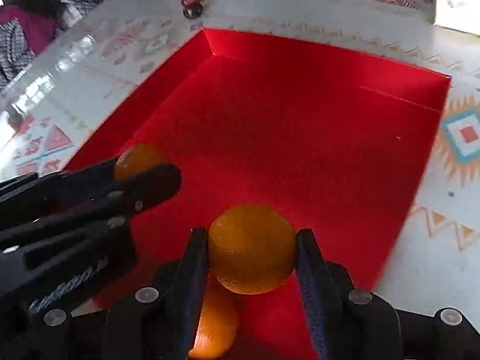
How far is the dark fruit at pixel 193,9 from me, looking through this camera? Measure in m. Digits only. 0.382
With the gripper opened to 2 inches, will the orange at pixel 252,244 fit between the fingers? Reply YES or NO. YES
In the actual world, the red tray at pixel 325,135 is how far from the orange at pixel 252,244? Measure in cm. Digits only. 12.2
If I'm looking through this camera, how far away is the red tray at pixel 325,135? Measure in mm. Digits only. 210
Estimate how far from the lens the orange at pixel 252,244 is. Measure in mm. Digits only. 109
